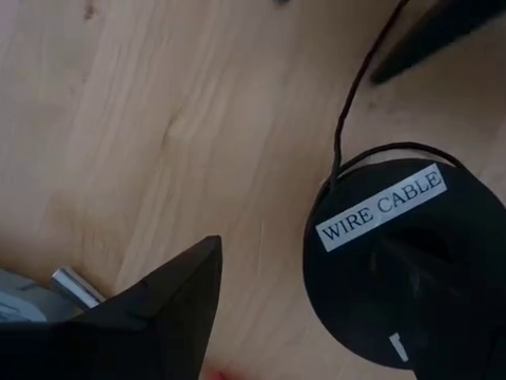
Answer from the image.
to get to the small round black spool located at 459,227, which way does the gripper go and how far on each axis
right by 4.7 centimeters, then up by 1.1 centimeters, then back by 0.4 centimeters
